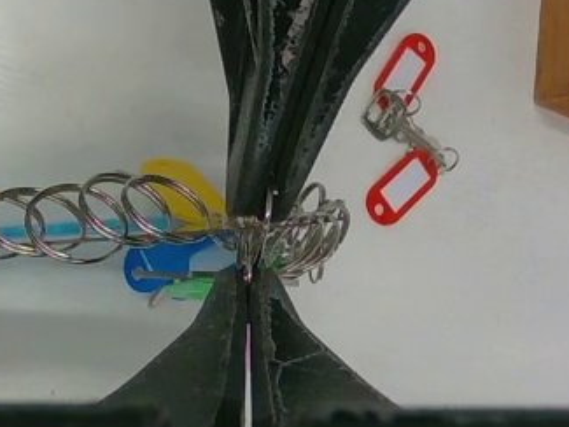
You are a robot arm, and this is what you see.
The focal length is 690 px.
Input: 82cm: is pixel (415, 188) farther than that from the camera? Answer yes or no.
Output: no
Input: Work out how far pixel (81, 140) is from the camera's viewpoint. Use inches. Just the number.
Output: 10.8
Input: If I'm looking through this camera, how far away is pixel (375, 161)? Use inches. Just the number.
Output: 13.6
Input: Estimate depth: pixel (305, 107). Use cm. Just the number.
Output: 13.7
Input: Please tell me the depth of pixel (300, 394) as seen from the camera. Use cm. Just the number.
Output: 8.1
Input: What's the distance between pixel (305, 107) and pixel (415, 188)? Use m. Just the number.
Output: 0.228
